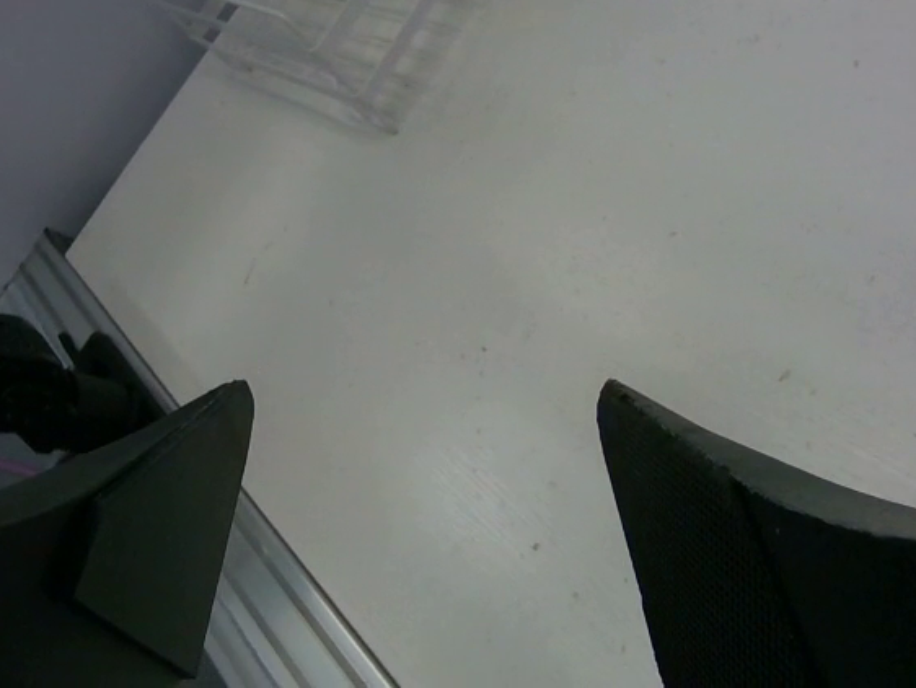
Query: Is the dish rack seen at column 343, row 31 found on the right side of the jaws from the camera's view? Write 1 for yes and 0 for no.
Result: 0
Query: After going 0.7 m forward, am I still short of the dish rack? Write 1 for yes and 0 for no.
Result: 0
